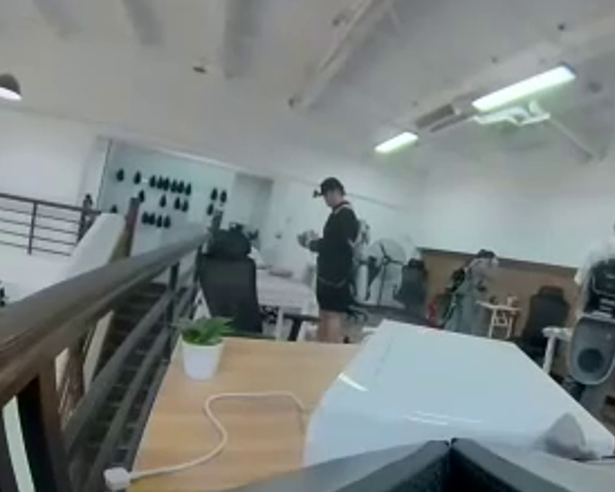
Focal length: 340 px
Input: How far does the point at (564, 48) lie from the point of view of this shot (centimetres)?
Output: 217.3 centimetres.
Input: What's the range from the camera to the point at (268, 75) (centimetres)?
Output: 534.6 centimetres.
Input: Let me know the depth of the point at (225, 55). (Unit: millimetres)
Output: 5027 millimetres.
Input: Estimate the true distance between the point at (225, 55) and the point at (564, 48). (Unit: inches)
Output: 178.4 inches.
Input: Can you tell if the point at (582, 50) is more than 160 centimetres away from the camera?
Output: Yes.
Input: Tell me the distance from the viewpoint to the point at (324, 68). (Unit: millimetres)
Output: 4388 millimetres.
